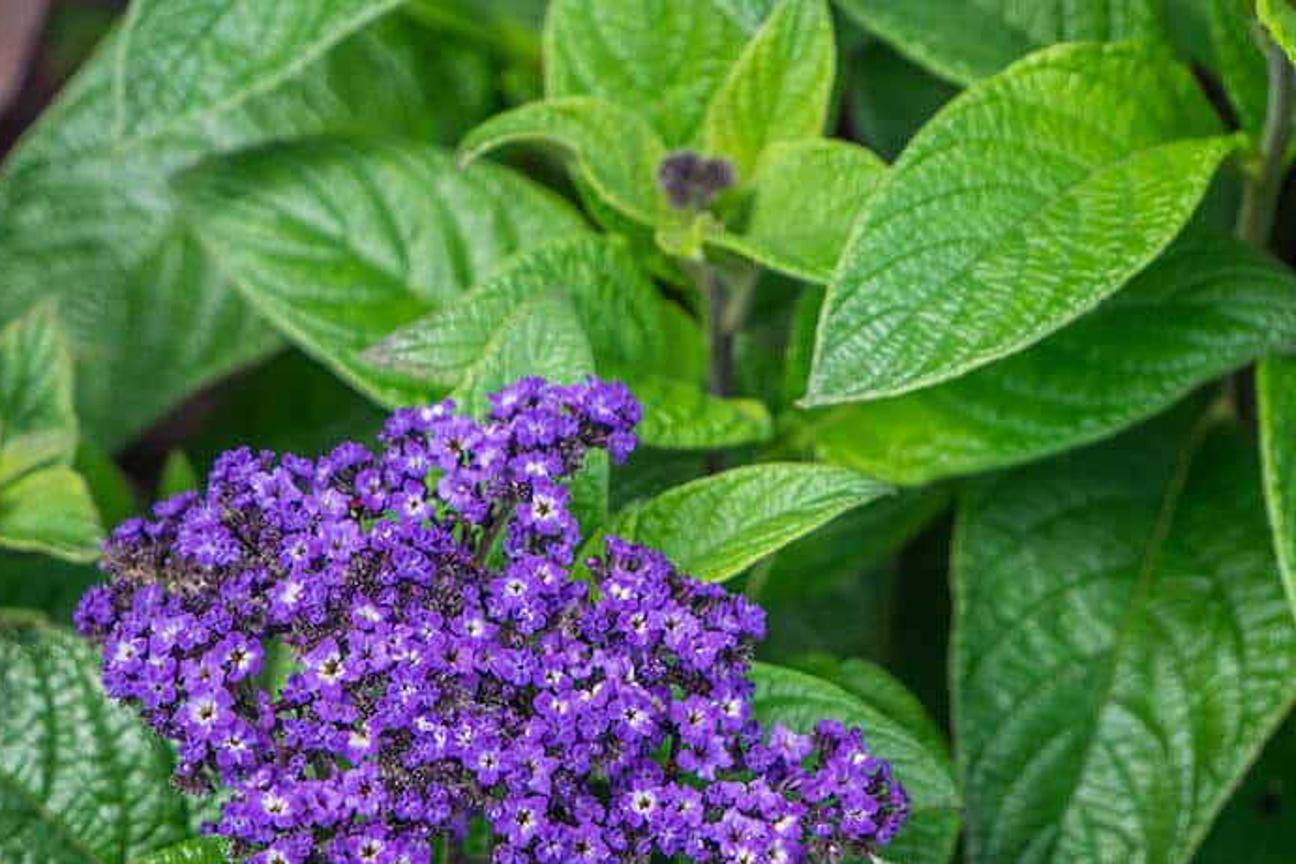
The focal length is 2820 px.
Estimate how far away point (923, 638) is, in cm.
44.8
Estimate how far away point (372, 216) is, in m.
0.414
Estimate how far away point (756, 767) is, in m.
0.311
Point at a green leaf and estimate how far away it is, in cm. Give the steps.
Position in the image: (1013, 216)
Opposite edges: (807, 392), (1190, 74)
Size in pixels = √((1190 − 807)² + (392 − 74)²) = 498 px
Real size ≈ 6.3 cm
Depth = focal length × real size ÷ size in pixels = 2820 × 6.3 ÷ 498 = 35.7 cm
